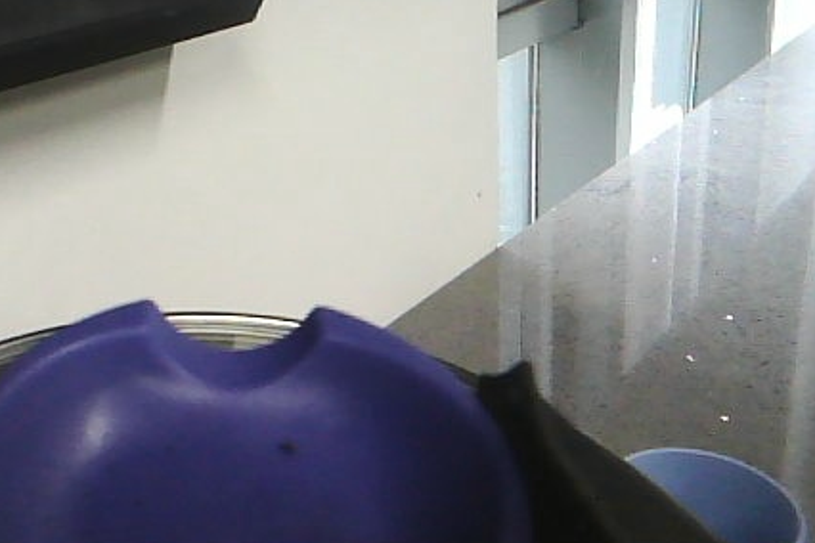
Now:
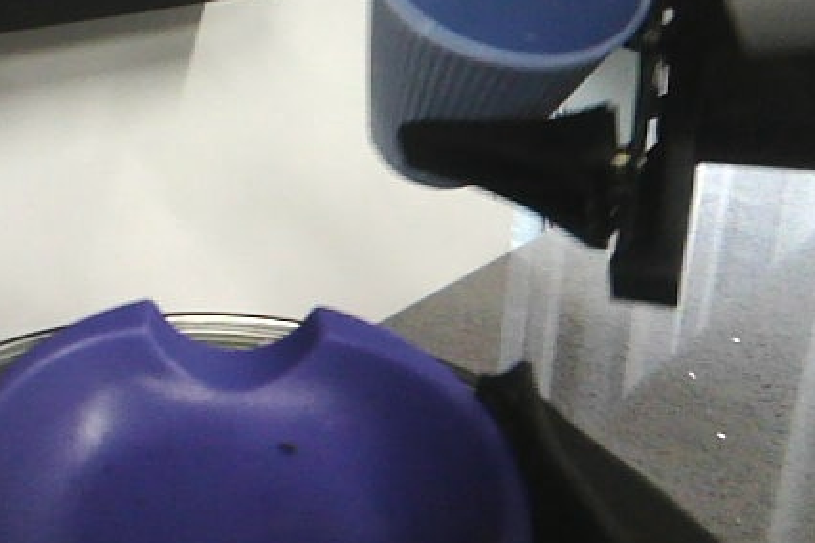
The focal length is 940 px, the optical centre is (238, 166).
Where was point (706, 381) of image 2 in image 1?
[705, 363]
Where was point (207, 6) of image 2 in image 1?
[176, 46]
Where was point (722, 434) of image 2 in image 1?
[725, 417]
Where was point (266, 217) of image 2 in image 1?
[254, 242]
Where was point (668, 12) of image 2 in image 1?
moved
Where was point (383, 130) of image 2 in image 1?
moved
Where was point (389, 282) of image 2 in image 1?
[382, 291]
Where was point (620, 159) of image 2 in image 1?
moved
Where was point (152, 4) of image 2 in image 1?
[121, 52]
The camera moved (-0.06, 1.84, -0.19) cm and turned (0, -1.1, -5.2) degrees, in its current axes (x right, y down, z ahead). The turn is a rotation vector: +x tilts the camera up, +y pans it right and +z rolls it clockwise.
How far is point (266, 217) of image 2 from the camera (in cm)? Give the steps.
Same point in image 1: (254, 242)
Lens distortion: small
With the camera's turn undone = (254, 242) rotated by (0, 1.1, 5.2) degrees = (265, 244)
Shift in y = 244 - 217 = 27 px
Pixels from centre = 244 - 166 = 78 px
Depth = (focal length × move down - pixels from centre × move ahead) / shift = (940 × 1.84 - 78 × (-0.19)) / 27 = (1729.6 - (-14.82)) / 27 = 1744.42 / 27 = 64.6 cm
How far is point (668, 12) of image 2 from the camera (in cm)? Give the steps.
Same point in image 1: it moved, so can't triangulate
Depth ≈ 31.6 cm
